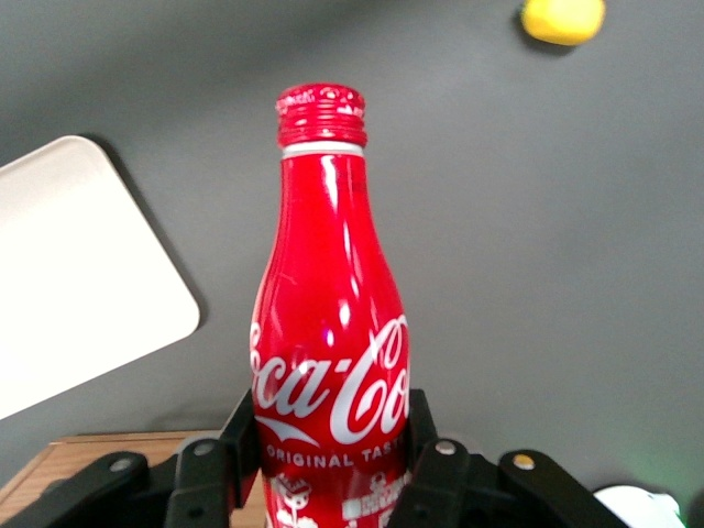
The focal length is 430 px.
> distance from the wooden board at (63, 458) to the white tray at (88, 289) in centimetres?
approximately 22.0 centimetres
